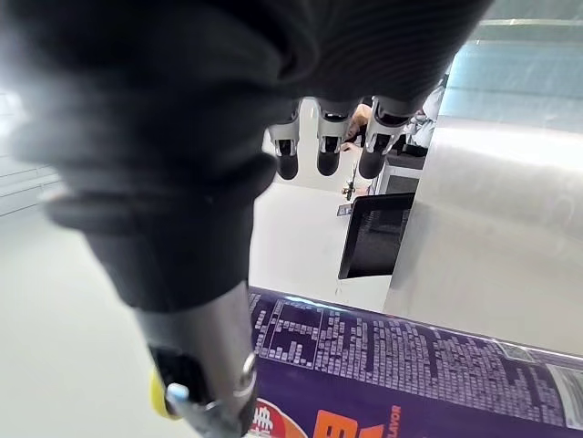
(1) Roughly how far is the surface at (574, 365) from the surface at (475, 375) in the actual scene? Answer in a sentence.
Solution: The direct distance between the surface at (574, 365) and the surface at (475, 375) works out to 1.9 in.
(2) Tell me if the surface at (99, 103) is nearer to the camera than 4 in. Yes or no?
Solution: Yes.
(3) What's the camera depth reading for the surface at (235, 383)? Answer in a sentence.
Solution: The z-distance from the camera to the surface at (235, 383) is 3.0 in.
(4) If I drew a straight line from the surface at (291, 418) to the surface at (448, 41), how long would it be? Answer in a sentence.
Solution: The distance of the surface at (291, 418) from the surface at (448, 41) is about 4.9 in.
(5) What is the distance between the surface at (181, 389) and the surface at (235, 383), measured point to point? Answer in a sentence.
Solution: The actual distance between the surface at (181, 389) and the surface at (235, 383) is close to 0.5 in.
